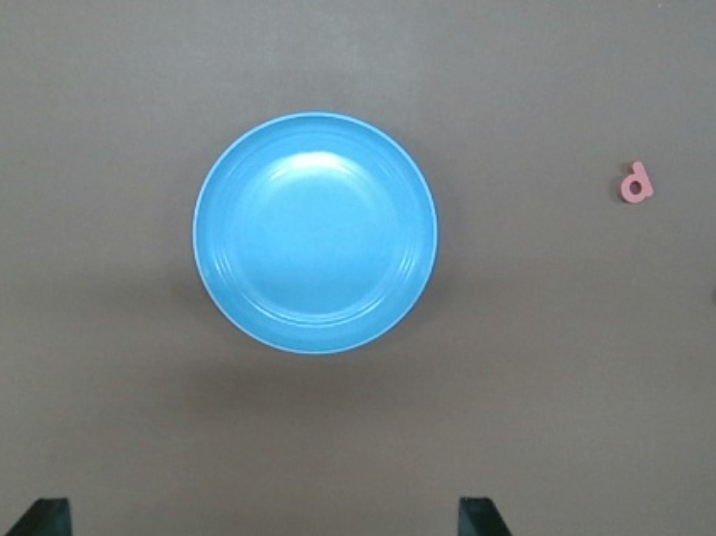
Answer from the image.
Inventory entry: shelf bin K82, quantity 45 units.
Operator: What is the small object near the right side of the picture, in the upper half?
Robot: It is a pink toy letter that looks like a "d".
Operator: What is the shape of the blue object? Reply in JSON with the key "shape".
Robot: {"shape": "round"}
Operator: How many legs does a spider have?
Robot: Eight legs
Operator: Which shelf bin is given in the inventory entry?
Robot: The shelf bin is K82.
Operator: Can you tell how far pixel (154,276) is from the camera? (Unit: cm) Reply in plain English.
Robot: Pixel (154,276) appears at a camera distance of 55.0 centimetres.
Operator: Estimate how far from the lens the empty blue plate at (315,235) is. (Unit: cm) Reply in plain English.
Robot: From where the picture was taken, the empty blue plate at (315,235) is about 55.1 centimetres away.
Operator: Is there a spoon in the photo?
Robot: No, there is no spoon in the photo.
